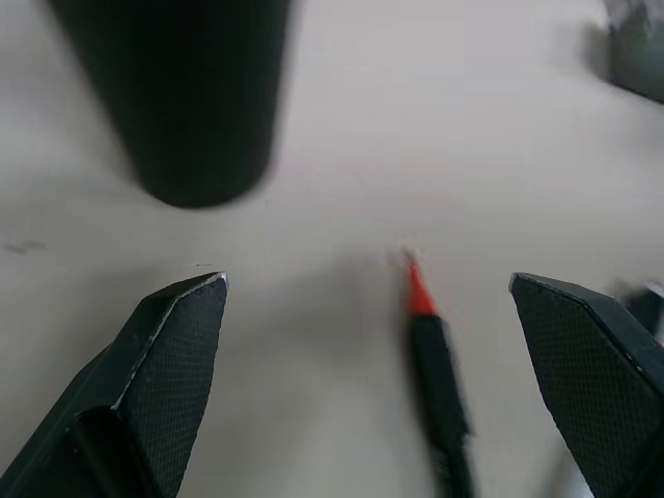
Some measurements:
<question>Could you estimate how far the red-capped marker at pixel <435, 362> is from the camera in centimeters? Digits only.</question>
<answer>13.8</answer>
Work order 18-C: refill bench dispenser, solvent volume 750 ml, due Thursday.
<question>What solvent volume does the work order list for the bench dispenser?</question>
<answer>The work order lists 750 ml.</answer>
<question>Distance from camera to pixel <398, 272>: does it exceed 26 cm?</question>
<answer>no</answer>
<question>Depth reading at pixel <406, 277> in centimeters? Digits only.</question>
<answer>15.9</answer>
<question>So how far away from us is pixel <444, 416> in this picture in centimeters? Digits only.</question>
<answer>13.0</answer>
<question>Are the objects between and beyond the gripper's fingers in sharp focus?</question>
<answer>No, they look blurry.</answer>
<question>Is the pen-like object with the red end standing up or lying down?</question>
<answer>It is lying down on the pale surface.</answer>
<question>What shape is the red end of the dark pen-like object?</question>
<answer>It tapers to a narrow point, like a cone.</answer>
